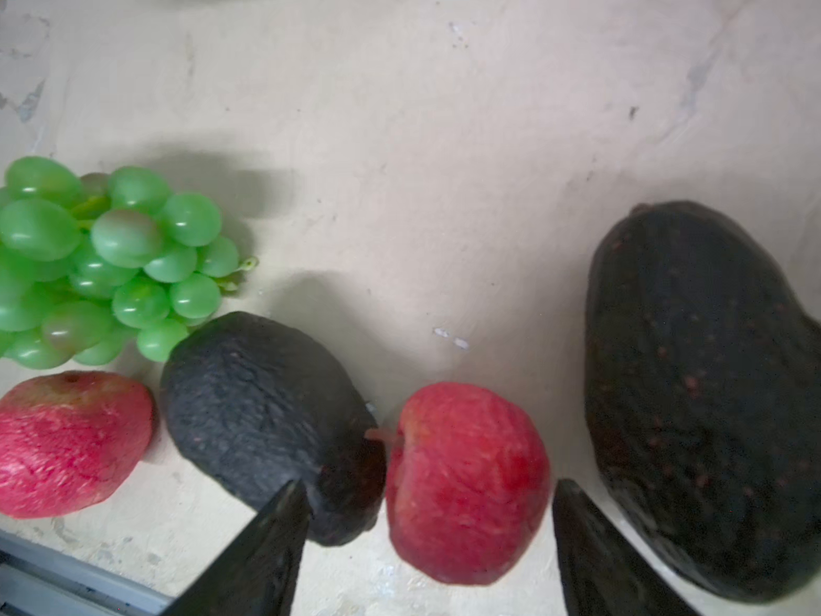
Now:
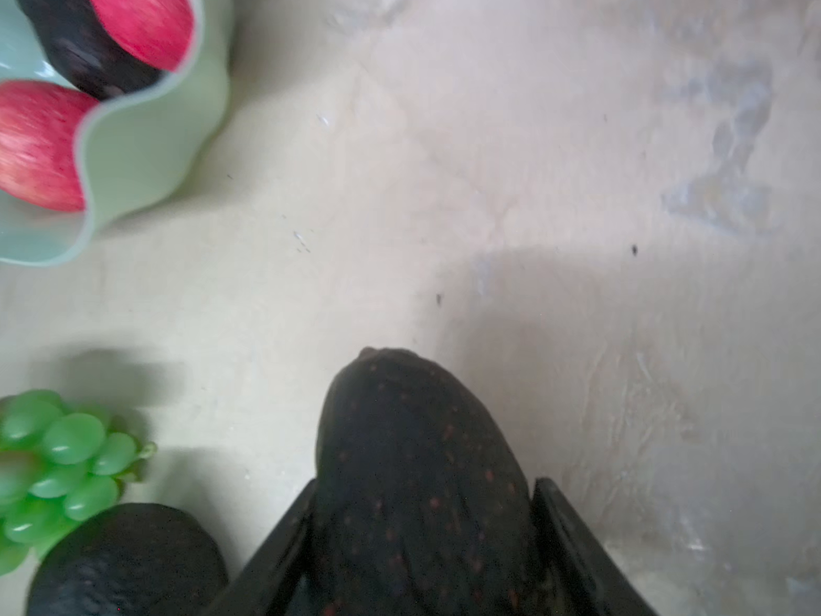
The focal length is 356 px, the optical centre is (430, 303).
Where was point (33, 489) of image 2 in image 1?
[148, 266]
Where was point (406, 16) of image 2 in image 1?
out of view
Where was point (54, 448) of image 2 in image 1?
[175, 222]
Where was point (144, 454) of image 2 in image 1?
[245, 267]
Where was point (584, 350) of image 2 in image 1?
[808, 180]
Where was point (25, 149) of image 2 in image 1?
out of view
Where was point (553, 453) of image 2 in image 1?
hidden
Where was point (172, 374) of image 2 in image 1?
[281, 184]
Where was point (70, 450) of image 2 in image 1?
[190, 229]
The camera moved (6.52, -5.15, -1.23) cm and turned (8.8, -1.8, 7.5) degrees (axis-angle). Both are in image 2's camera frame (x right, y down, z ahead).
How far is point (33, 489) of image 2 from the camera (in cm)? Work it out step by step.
Same point in image 1: (148, 266)
Lens distortion: small, but non-square pixels can throw off triangulation
Estimated depth ≈ 14.5 cm
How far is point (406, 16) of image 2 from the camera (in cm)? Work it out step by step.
Same point in image 1: out of view, so can't triangulate
Estimated depth ≈ 16.2 cm
